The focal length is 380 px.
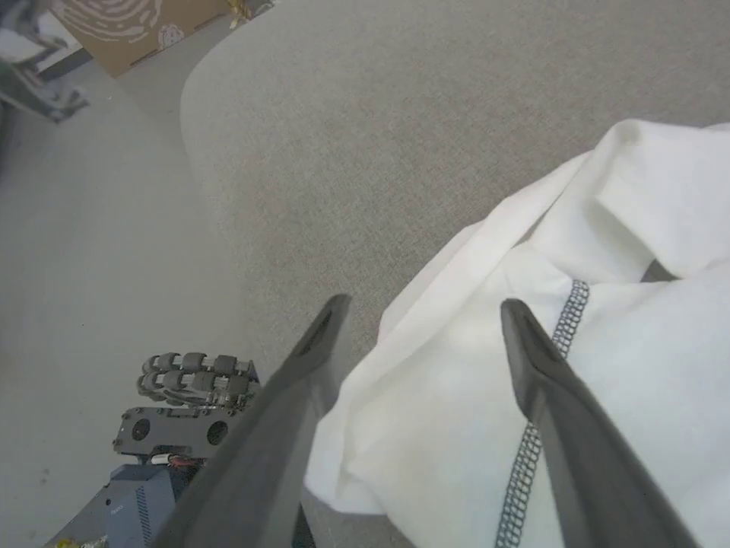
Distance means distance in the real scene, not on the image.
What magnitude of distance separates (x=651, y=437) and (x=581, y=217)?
86 millimetres

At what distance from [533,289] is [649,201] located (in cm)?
5.6

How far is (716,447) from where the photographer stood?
10.6 cm

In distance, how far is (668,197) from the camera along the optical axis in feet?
0.431

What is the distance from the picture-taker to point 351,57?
0.281 metres

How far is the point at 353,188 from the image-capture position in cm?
22.2

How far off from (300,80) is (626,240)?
257 mm

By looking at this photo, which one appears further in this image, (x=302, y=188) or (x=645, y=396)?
(x=302, y=188)

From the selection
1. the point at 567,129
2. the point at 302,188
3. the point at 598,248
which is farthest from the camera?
the point at 302,188

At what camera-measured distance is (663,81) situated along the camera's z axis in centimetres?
17.3

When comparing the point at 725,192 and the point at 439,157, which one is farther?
the point at 439,157

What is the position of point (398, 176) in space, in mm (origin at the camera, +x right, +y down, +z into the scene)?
(19, -55, 211)

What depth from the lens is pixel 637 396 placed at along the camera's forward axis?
12.2 cm

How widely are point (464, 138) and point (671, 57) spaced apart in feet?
0.396

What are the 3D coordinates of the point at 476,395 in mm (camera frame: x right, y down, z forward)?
(43, 47, 139)

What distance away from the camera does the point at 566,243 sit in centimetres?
14.7

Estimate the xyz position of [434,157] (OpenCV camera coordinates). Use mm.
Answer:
(39, -66, 206)

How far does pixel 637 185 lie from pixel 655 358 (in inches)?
2.61

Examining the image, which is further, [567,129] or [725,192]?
[567,129]

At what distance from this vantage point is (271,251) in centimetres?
23.2

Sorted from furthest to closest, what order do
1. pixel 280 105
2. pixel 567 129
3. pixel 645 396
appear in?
1. pixel 280 105
2. pixel 567 129
3. pixel 645 396

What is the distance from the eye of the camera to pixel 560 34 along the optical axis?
0.215 meters

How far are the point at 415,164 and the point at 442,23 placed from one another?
0.132 m
